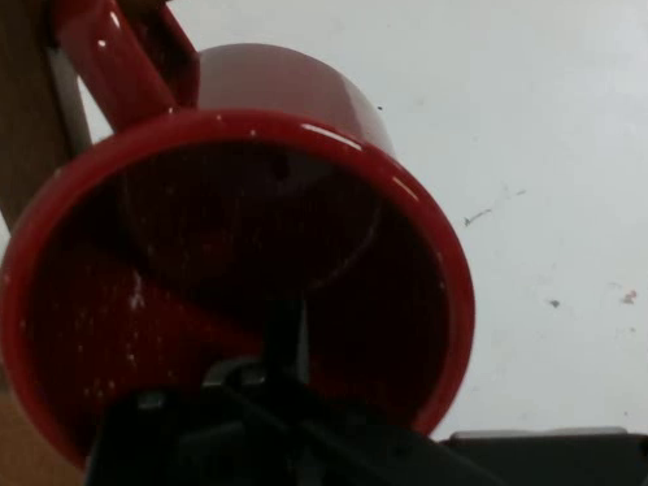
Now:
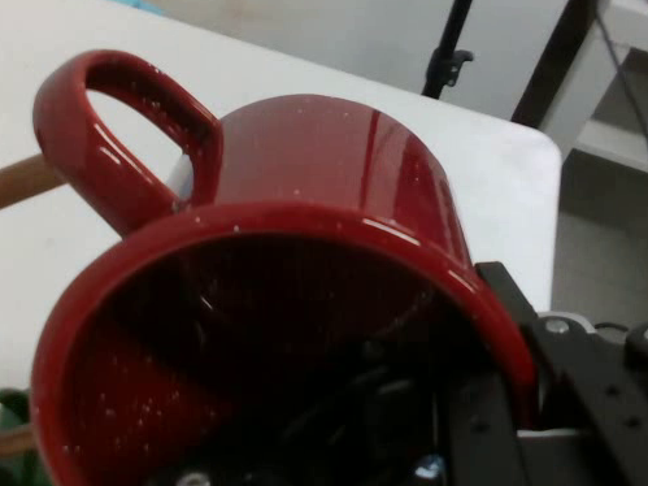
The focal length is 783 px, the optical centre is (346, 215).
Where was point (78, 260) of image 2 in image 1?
hidden
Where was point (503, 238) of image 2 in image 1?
out of view
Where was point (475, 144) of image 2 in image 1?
[618, 17]
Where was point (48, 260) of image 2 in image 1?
hidden
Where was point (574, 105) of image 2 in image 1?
out of view
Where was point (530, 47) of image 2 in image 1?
out of view
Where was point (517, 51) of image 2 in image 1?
out of view
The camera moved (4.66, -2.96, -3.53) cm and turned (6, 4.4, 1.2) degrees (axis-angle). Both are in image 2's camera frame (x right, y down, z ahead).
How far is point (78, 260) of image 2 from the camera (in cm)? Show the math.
Same point in image 1: hidden, so can't triangulate
Depth by eye ≈ 51.5 cm
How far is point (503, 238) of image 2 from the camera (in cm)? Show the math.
Same point in image 1: out of view, so can't triangulate
Depth by eye ≈ 59.8 cm
